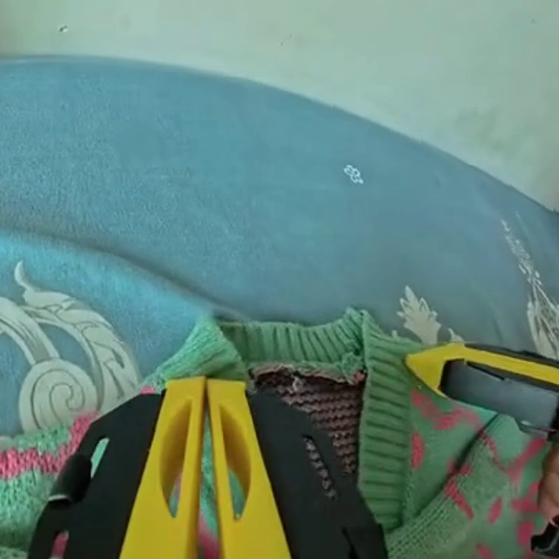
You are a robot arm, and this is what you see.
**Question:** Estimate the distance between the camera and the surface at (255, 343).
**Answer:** About 24.0 centimeters.

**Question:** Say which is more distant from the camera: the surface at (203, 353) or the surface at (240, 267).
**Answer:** The surface at (240, 267).

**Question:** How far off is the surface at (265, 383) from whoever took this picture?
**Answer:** About 22.0 centimeters.

